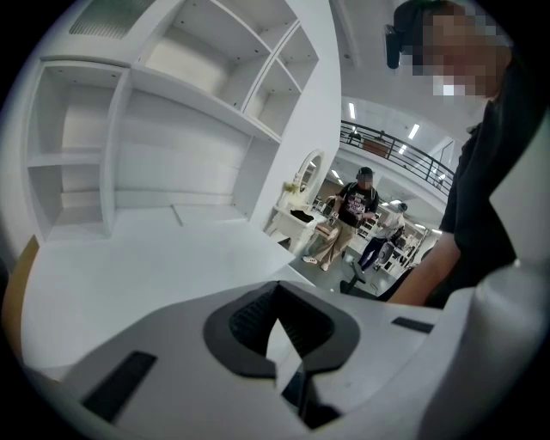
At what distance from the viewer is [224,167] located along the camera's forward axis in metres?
0.728

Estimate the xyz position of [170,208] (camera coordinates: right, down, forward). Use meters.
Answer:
(-0.532, -0.055, 0.555)

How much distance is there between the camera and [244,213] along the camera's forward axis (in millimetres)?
834

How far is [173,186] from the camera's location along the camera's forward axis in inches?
21.63

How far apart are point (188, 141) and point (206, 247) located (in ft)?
1.663

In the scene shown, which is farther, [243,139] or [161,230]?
[243,139]

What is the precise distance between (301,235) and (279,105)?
1.105 m

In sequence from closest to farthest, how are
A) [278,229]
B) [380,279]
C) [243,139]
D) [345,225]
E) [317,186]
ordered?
[243,139] → [278,229] → [345,225] → [317,186] → [380,279]

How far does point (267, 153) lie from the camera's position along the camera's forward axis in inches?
27.47

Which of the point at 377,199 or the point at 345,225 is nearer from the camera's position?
the point at 377,199

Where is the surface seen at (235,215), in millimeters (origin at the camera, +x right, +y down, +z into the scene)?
(-248, -24, 780)

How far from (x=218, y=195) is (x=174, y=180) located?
282 millimetres

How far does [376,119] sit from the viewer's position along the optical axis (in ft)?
10.008

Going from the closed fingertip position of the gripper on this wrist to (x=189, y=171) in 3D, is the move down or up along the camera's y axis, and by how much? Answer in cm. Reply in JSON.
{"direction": "up", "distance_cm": 30.2}

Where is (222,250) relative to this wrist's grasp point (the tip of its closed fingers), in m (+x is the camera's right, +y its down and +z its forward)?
(-0.218, 0.071, 0.376)

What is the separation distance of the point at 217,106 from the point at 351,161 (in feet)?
14.017

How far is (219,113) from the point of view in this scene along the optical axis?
0.436 metres

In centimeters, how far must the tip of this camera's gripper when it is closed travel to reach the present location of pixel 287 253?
57.2

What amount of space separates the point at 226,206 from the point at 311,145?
1.179 m

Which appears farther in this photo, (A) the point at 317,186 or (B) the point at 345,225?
(A) the point at 317,186

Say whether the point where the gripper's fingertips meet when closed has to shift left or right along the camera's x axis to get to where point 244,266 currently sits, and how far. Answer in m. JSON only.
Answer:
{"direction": "left", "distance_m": 0.123}

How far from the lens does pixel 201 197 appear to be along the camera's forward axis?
0.695 meters

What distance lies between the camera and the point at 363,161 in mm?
3279

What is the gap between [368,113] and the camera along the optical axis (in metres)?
3.130

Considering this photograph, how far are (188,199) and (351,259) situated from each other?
372.3 centimetres

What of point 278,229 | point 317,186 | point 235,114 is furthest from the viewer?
point 317,186

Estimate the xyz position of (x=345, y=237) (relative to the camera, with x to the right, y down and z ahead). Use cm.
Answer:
(106.9, 28.0, 181.2)
